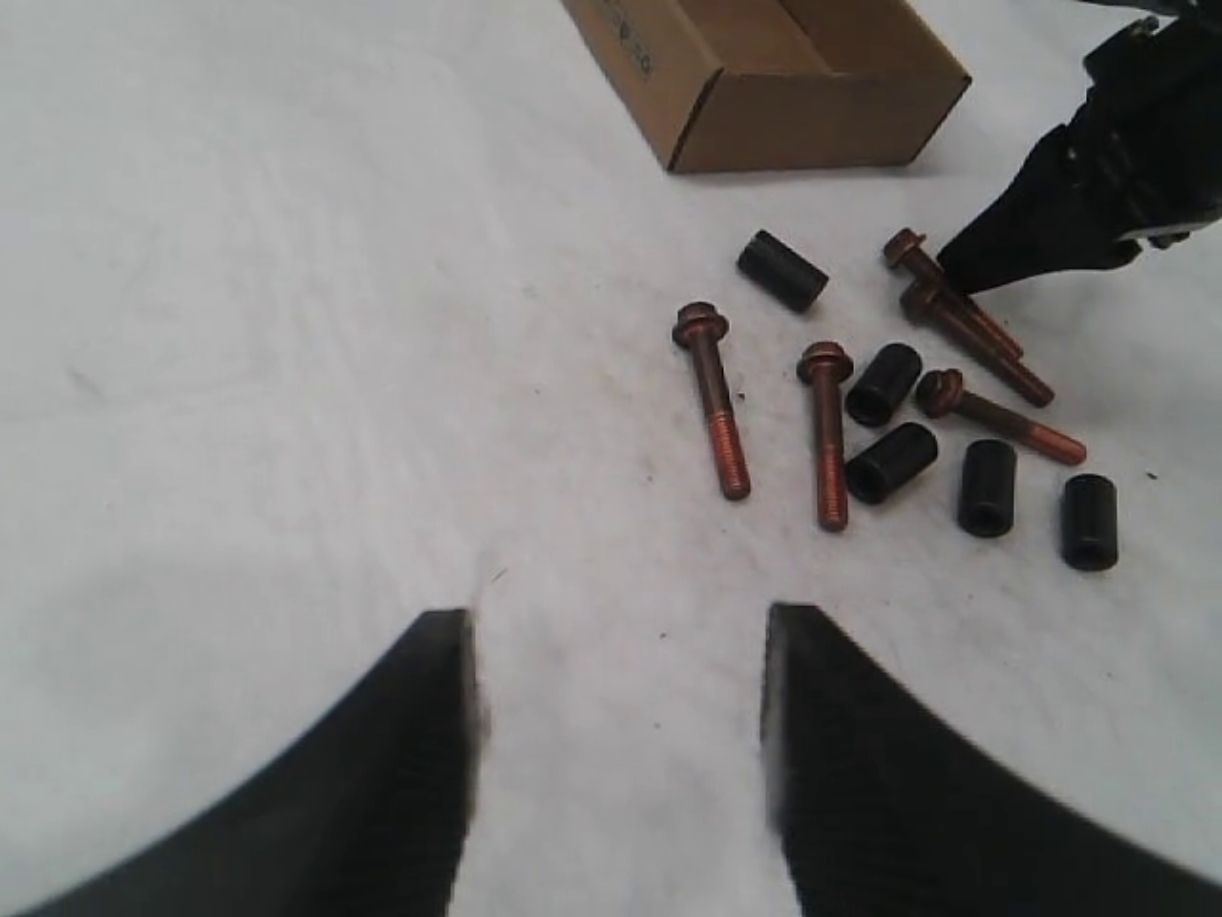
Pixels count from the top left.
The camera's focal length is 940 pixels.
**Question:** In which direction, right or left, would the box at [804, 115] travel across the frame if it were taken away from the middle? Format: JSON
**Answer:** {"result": "right"}

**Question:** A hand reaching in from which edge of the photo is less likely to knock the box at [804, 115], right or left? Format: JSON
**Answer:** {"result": "left"}

